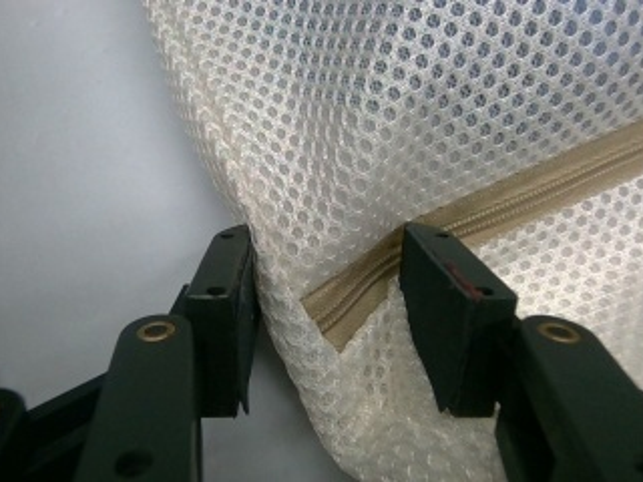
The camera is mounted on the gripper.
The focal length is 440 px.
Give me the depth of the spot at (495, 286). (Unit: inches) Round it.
3

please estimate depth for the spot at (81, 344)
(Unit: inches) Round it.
4

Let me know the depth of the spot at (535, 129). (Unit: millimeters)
105

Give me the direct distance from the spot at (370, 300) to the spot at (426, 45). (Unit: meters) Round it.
0.06

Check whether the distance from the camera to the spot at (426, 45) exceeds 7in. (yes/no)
No

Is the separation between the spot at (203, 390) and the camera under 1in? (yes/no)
No

